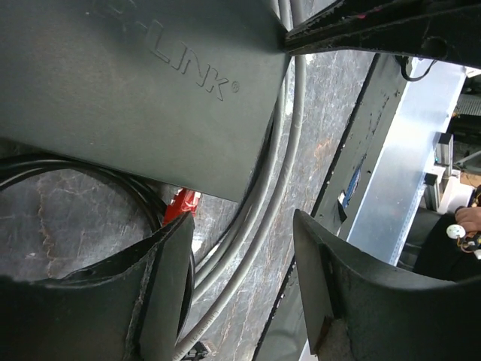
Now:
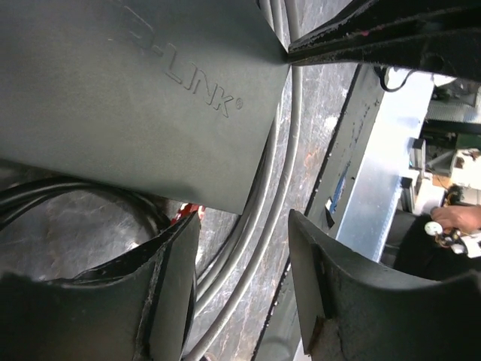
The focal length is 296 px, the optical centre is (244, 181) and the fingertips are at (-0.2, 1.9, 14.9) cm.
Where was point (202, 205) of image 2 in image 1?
[194, 190]
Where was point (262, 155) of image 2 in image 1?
[263, 142]
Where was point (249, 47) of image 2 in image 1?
[245, 27]
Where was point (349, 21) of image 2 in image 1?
[345, 3]
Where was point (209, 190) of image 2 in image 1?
[203, 176]
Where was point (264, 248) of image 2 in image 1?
[270, 239]
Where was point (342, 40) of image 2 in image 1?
[338, 25]
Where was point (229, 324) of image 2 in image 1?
[231, 314]
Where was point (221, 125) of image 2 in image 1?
[215, 109]
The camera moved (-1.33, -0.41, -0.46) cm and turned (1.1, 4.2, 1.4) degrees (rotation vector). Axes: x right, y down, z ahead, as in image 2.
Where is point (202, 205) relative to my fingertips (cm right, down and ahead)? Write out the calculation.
In image 1: (194, 190)
Lens distortion: small
Without the rotation = (194, 190) rotated by (-1.1, -4.2, -1.4) degrees = (172, 197)
Parallax in x = 172 − 202 = -30 px
Pixels from centre = 172 − 244 = -72 px
Depth = (focal length × move right − pixels from centre × move ahead) / parallax = (296 × (-1.33) − (-72) × (-0.46)) / (-30) = (-393.68 − 33.12) / (-30) = -426.8 / (-30) = 14.2 cm
Right of the camera = (x − centre x) × depth / focal length = (202 − 244) × 14.2 / 296 = -2.0 cm
Down from the camera = (y − centre y) × depth / focal length = (205 − 181) × 14.2 / 296 = 1.2 cm
Offset = (right, down, depth) − fingertips = (-2.0, 1.2, 14.2) − (-0.2, 1.9, 14.9) = (-1.8, -0.7, -0.7) cm
Between the fingers? maybe
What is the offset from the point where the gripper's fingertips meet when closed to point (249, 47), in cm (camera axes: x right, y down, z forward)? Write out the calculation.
In image 1: (245, 27)
Lens distortion: small
Without the rotation = (245, 27) rotated by (-1.1, -4.2, -1.4) degrees = (220, 34)
Parallax in x = 220 − 249 = -29 px
Pixels from centre = 220 − 244 = -24 px
Depth = (focal length × move right − pixels from centre × move ahead) / parallax = (296 × (-1.33) − (-24) × (-0.46)) / (-29) = (-393.68 − 11.04) / (-29) = -404.72 / (-29) = 14.0 cm
Right of the camera = (x − centre x) × depth / focal length = (249 − 244) × 14.0 / 296 = 0.2 cm
Down from the camera = (y − centre y) × depth / focal length = (47 − 181) × 14.0 / 296 = -6.3 cm
Offset = (right, down, depth) − fingertips = (0.2, -6.3, 14.0) − (-0.2, 1.9, 14.9) = (0.4, -8.2, -0.9) cm
Between the fingers? no
